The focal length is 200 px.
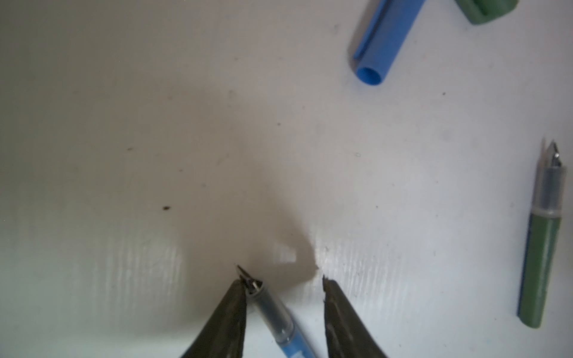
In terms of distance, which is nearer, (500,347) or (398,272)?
(398,272)

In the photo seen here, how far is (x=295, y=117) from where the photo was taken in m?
0.09

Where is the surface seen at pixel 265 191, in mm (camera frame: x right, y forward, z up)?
(-10, 93, -6)

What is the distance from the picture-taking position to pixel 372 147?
9.9 centimetres

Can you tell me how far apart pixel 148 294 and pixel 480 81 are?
19.4 cm

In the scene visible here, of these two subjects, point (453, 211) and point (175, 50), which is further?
point (453, 211)

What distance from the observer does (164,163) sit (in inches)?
3.21

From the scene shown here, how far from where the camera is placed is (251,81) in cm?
8.3

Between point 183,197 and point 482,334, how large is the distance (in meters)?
0.21

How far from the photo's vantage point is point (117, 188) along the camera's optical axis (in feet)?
0.26

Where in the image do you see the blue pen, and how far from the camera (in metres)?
(276, 316), 0.101 metres

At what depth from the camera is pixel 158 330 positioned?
92 millimetres

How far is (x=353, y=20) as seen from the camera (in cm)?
8.8

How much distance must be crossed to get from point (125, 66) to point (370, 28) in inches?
3.85

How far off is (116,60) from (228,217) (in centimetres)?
7.0

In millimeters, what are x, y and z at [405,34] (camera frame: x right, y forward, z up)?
(51, 86, 58)

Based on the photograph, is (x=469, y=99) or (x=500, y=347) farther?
(x=500, y=347)

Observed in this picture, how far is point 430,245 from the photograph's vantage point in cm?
11.7
